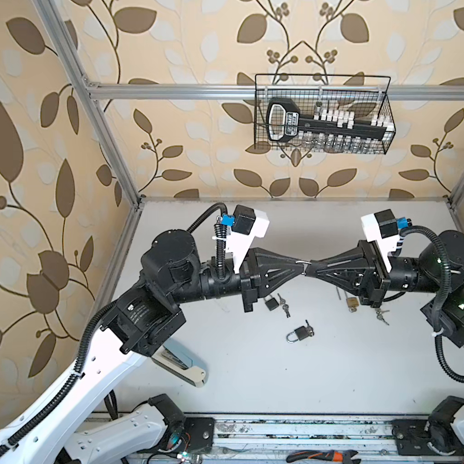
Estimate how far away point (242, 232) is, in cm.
46.2
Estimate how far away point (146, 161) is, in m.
1.144
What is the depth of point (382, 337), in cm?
92.7
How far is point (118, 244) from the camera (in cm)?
117.5
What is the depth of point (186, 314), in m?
0.462
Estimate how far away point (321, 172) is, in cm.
117.5
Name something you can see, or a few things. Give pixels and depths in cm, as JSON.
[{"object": "black padlock", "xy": [303, 332], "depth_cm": 90.6}]
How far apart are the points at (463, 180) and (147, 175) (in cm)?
111.6
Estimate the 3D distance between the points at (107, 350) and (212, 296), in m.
0.147
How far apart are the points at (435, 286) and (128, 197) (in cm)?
108.3
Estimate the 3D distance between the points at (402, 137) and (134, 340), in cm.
97.0
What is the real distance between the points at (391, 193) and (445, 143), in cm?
24.8
